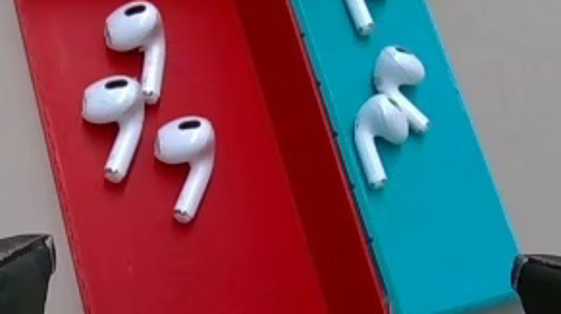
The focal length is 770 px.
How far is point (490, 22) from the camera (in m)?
0.29
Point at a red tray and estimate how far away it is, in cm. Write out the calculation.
Pixel: (265, 284)
Edge pixels: (48, 149), (312, 78)
Apparent size = √((312 - 48)² + (149 - 78)²) = 273 px
Actual size ≈ 7.9 cm
Distance = focal length × actual size / apparent size = 770 × 7.9 / 273 = 22.3 cm
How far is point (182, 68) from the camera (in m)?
0.24
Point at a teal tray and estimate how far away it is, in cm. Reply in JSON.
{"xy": [434, 222], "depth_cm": 24.8}
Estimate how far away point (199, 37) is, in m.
0.24
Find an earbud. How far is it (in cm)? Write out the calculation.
Pixel: (135, 27)
Edge pixels: (127, 4), (152, 103)
Apparent size = √((152 - 127)² + (103 - 4)²) = 102 px
Actual size ≈ 3.1 cm
Distance = focal length × actual size / apparent size = 770 × 3.1 / 102 = 23.4 cm
